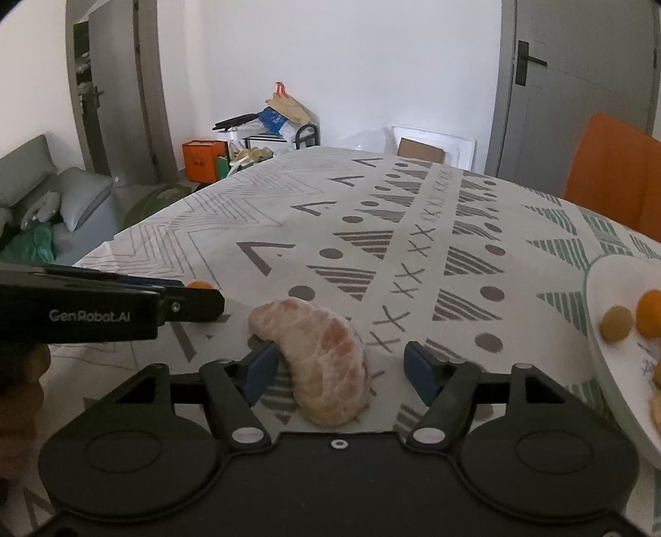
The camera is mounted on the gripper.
> How much is the width of the peeled pomelo segment? In cm, please.
About 3.7 cm, judging by the image.
> I'd like to know which is nearer the camera: the white plate or the sofa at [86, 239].
The white plate, by the look of it.
> Looking at this photo, what's the depth of the peeled pomelo segment? In cm, please.
It's about 13.1 cm away.
> Estimate the real-world distance between the sofa and the peeled pomelo segment at [320, 362]. In cm, please.
roughly 156.0 cm
